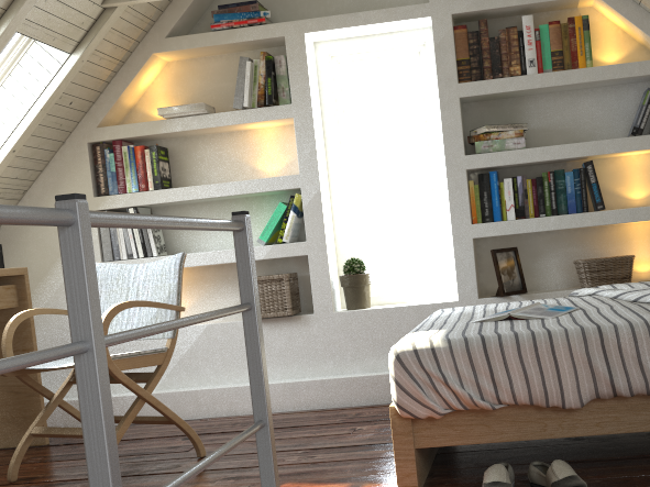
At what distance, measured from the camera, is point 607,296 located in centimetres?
347

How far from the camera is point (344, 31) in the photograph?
4678 millimetres

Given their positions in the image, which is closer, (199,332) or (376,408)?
(376,408)

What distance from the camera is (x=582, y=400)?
2594mm

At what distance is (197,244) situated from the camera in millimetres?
4982

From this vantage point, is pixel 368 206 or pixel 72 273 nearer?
pixel 72 273

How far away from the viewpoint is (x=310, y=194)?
465 centimetres

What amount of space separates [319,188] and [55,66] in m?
1.28

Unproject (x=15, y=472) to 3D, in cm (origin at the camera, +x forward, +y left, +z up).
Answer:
(363, 114, -85)

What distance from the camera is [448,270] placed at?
186 inches

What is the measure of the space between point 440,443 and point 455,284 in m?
2.04

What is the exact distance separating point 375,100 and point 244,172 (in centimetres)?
75

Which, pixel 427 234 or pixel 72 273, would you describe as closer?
pixel 72 273

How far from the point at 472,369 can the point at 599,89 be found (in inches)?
93.9

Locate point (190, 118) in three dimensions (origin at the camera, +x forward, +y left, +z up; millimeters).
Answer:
(4773, 639, 597)

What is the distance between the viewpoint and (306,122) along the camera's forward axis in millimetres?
4656

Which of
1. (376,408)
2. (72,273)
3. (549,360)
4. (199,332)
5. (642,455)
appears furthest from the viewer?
(199,332)

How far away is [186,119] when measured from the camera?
477 centimetres

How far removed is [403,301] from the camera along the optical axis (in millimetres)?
4769

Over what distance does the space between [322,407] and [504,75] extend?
177 centimetres

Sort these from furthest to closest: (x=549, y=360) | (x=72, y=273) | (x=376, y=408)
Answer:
(x=376, y=408), (x=549, y=360), (x=72, y=273)

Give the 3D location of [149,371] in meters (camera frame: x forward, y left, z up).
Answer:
(4.82, 0.87, -0.63)

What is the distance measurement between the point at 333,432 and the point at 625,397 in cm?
156
